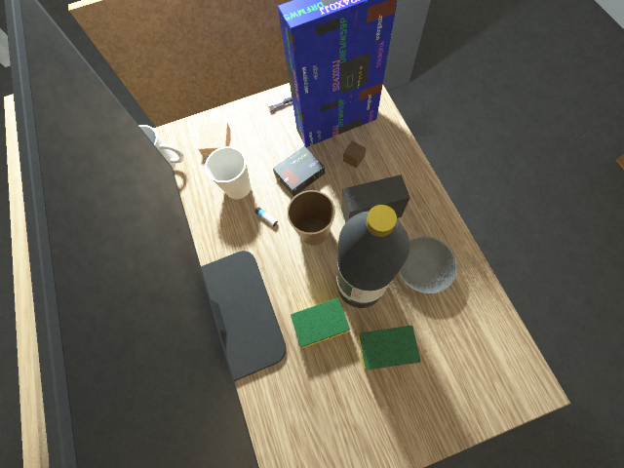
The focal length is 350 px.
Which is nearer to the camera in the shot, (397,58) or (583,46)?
(397,58)

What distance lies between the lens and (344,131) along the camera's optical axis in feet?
2.518

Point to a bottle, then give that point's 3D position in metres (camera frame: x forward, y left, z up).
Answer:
(370, 255), at (0.395, -0.066, -0.025)

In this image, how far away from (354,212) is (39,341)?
48.2cm

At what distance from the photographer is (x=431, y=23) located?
6.505 feet

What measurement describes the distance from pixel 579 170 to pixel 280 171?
1583 millimetres

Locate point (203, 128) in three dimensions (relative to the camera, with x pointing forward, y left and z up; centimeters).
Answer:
(76.3, 23.8, 23.2)

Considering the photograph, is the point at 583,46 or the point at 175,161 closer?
the point at 175,161

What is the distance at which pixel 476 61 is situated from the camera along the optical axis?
6.122ft

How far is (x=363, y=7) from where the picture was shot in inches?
20.14

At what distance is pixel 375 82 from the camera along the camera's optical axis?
66.8 centimetres

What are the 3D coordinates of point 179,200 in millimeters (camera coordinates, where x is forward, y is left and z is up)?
(617, 234, 60)

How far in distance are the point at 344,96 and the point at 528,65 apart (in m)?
1.710

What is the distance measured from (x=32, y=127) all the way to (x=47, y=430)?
21.4cm

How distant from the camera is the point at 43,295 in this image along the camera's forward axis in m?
0.209

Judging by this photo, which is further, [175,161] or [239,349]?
[175,161]

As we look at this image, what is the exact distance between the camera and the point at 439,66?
186.9 cm

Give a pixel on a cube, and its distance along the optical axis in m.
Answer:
(354,154), 0.711 m

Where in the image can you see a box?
(374,196)

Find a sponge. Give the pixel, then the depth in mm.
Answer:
(320, 323), 593 mm

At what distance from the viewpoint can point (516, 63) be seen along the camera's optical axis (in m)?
1.846
